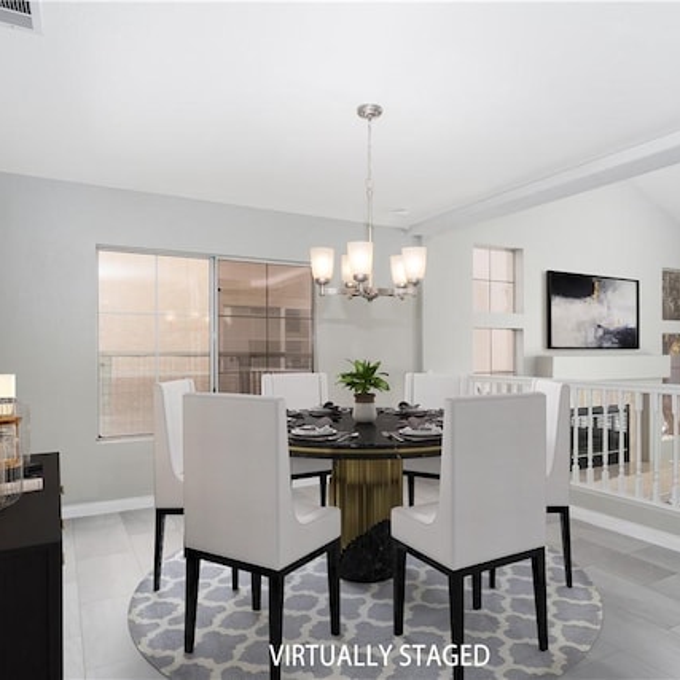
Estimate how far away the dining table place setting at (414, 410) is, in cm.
341.7
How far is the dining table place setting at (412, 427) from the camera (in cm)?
267.8
